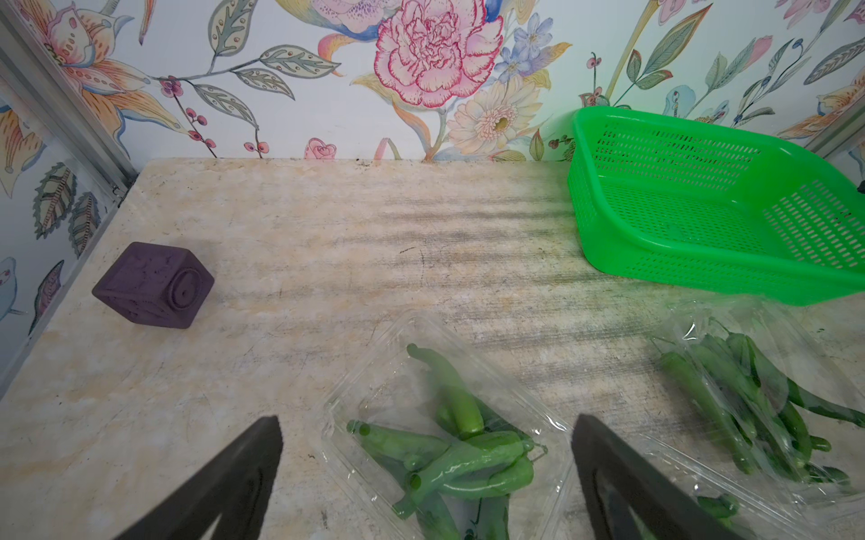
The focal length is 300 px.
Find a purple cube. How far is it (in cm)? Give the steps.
Position in the image: (155, 285)
Opposite edges: (131, 321), (182, 248)
Size in the image = sqrt((182 - 131)^2 + (321 - 248)^2) = 89 px
Actual size ≈ 8.4 cm
Depth = focal length * actual size / size in the image = 300 * 8.4 / 89 = 28.3 cm
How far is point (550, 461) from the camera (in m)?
0.271
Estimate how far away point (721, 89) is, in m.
0.476
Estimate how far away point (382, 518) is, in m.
0.236
